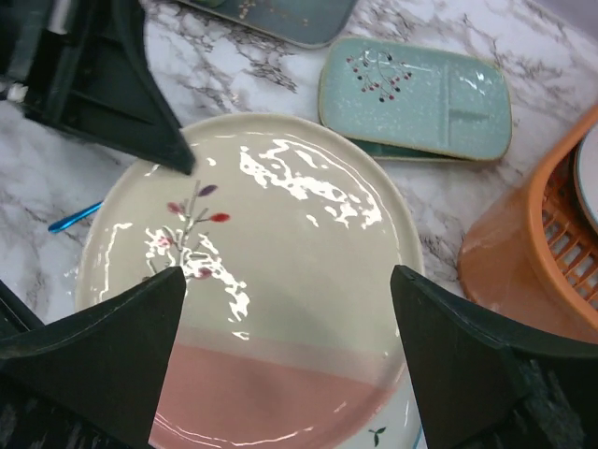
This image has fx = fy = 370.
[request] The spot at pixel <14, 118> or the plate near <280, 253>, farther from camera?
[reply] the spot at pixel <14, 118>
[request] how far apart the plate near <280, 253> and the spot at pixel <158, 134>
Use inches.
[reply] 4.3 inches
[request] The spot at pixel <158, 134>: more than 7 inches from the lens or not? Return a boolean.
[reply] true
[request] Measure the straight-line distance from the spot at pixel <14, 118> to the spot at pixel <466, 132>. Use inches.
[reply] 20.9 inches
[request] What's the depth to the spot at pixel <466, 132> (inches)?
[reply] 16.2 inches
